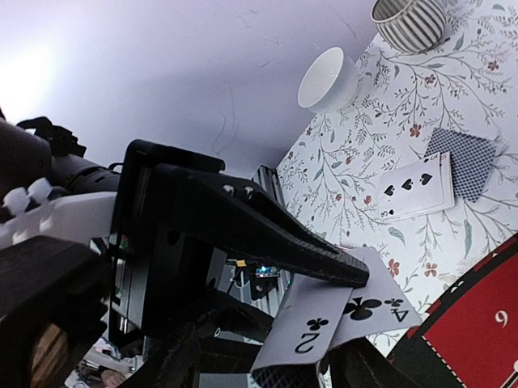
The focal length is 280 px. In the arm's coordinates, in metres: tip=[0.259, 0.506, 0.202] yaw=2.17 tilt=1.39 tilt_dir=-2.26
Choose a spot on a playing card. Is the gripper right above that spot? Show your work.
Playing card: at (308, 317)
Going straight down, the gripper lands at: (455, 340)
Error right in the image ~ 0.019 m (measured parallel to the ground, though from here the point appears left of the landing spot)
Error up in the image ~ 0.001 m
Image right, in the arm's axes = (cos(yaw), sin(yaw)) = (cos(2.17), sin(2.17)) = (-0.564, 0.826)
Image up, in the arm's axes = (-sin(yaw), cos(yaw)) = (-0.826, -0.564)
Move = error right * image right + error up * image up = 0.019 * (-0.564, 0.826) + 0.001 * (-0.826, -0.564) = (-0.012, 0.015) m
New position = tip + move = (0.259, 0.506) + (-0.012, 0.015) = (0.247, 0.521) m
Length of the move = sqrt((-0.012)**2 + 0.015**2) = 0.019 m
Lined up (within 0.02 m)? 0.019 < 0.02, so yes
